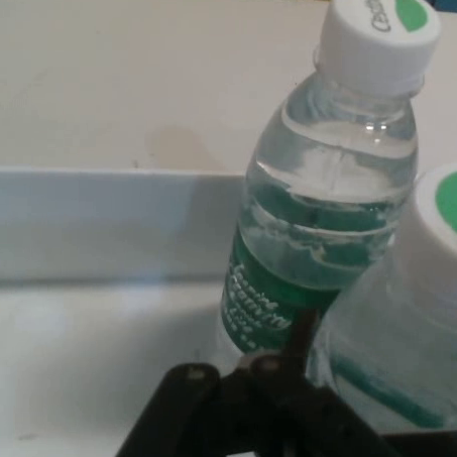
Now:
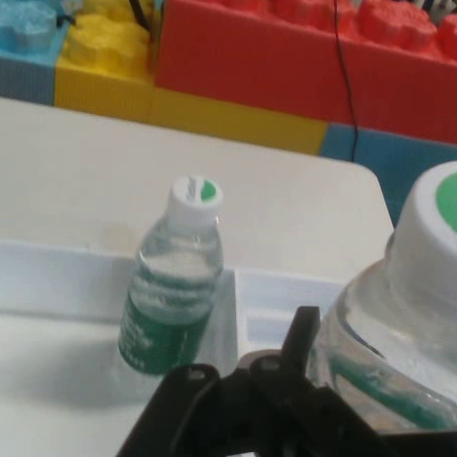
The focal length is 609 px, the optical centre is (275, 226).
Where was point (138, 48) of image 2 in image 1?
out of view
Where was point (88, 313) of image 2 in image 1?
[159, 268]
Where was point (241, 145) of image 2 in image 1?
[317, 5]
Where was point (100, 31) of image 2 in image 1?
out of view
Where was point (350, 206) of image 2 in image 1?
out of view
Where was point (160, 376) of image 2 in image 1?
hidden
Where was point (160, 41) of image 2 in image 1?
out of view
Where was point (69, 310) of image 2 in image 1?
[129, 267]
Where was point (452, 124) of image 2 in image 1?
out of view
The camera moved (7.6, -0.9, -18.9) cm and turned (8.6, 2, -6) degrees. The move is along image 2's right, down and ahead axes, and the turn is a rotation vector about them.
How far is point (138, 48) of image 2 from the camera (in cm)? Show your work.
In image 1: out of view, so can't triangulate
Depth ~ 100.5 cm
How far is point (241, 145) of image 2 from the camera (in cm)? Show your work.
In image 1: (317, 5)
Lens distortion: small
With the camera's turn undone = (317, 5) rotated by (-8.6, -2, 6) degrees = (312, 108)
Parallax in x = 312 - 241 = 71 px
Pixels from centre = 312 - 275 = 37 px
Depth = (focal length * move right - pixels from centre * move ahead) / parallax = (609 * 7.6 - 37 * (-18.9)) / 71 = (4628.4 - (-699.3)) / 71 = 5327.7 / 71 = 75.0 cm
